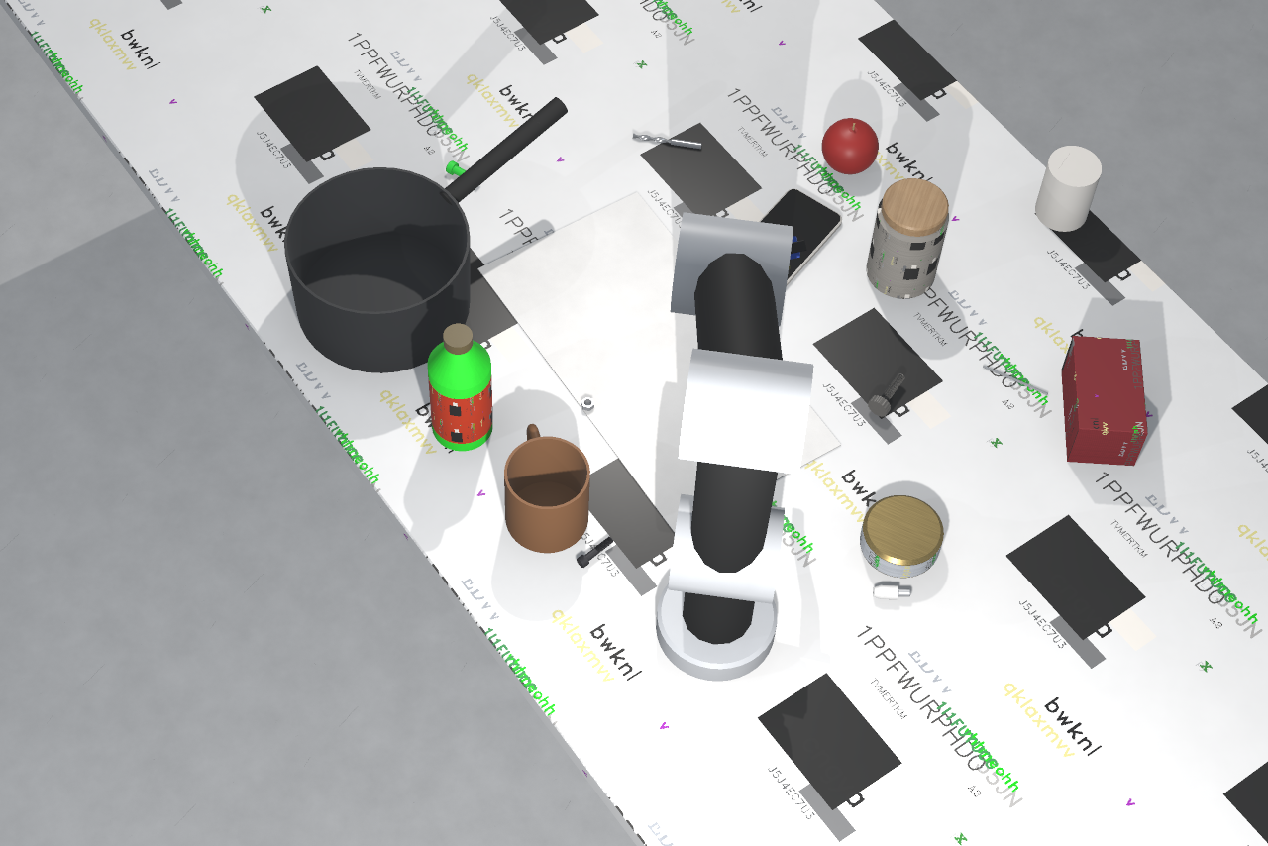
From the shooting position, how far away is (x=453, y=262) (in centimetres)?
256.2

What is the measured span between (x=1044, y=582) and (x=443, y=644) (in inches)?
41.62

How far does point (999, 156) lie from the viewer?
8.798ft

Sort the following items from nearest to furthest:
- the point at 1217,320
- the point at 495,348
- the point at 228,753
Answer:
the point at 495,348
the point at 228,753
the point at 1217,320

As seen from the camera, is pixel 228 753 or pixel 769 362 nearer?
pixel 769 362

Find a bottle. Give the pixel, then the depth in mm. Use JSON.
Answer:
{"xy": [461, 390], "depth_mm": 2332}

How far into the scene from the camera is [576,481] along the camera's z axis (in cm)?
238.2

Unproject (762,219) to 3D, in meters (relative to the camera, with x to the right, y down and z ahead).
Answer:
(0.148, -0.235, 2.607)

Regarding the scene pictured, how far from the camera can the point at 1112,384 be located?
7.956 feet

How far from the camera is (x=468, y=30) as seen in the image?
9.061ft

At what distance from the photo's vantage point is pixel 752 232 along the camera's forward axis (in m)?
2.029

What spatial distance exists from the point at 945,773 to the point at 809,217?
0.700 metres

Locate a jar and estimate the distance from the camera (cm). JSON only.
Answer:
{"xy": [907, 238], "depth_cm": 246.7}

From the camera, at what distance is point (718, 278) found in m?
1.991

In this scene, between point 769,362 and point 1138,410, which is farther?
point 1138,410

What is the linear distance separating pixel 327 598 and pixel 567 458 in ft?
3.032

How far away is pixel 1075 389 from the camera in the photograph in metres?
2.427

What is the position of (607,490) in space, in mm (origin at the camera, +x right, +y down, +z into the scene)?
(-28, 72, 2408)

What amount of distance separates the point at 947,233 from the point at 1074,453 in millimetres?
331
